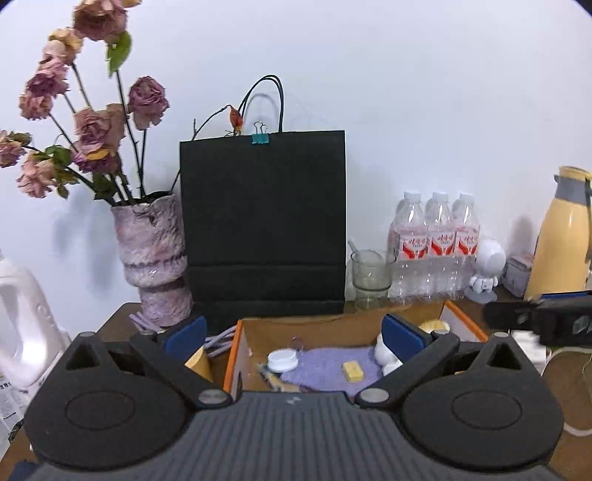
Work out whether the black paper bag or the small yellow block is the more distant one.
The black paper bag
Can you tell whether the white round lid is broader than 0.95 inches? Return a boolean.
True
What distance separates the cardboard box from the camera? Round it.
13 inches
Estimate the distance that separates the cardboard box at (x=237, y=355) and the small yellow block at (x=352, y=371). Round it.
6 inches
